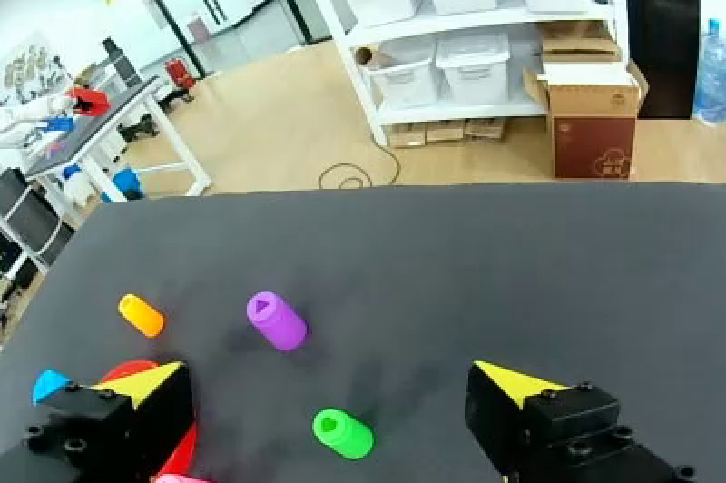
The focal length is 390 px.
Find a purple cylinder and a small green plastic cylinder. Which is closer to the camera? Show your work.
Purple cylinder: pixel (267, 311), depth ~ 31.5 cm
Small green plastic cylinder: pixel (336, 429), depth ~ 22.6 cm
Depths: 22.6 < 31.5
Closer to the camera: small green plastic cylinder
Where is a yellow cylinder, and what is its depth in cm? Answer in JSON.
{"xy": [135, 309], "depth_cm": 40.0}
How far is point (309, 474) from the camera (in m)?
0.256
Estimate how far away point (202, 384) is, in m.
0.352
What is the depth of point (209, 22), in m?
3.340
